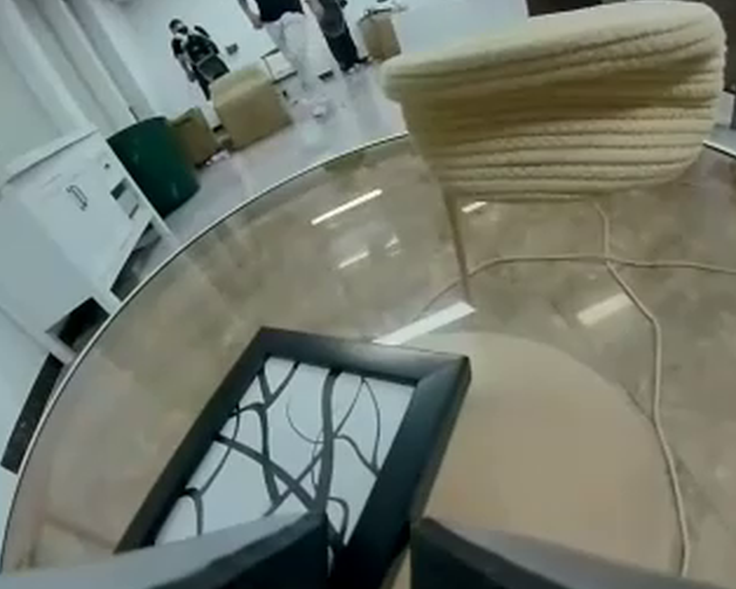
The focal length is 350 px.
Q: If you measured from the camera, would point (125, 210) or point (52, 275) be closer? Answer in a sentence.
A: I'd say point (52, 275).
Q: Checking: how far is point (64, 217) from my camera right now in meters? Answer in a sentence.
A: It's about 1.23 m away.
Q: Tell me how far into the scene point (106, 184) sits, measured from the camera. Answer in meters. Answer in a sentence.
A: Point (106, 184) sits about 1.65 m away.
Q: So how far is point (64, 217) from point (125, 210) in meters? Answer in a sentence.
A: That's roughly 0.55 m.
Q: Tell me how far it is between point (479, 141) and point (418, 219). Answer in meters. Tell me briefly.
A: Estimated: 0.21 m.
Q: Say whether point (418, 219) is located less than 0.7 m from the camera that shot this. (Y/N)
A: Y
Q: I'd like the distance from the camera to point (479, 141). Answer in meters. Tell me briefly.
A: 0.19 m or so.
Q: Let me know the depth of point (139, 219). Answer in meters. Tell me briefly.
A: Roughly 1.88 m from the viewpoint.
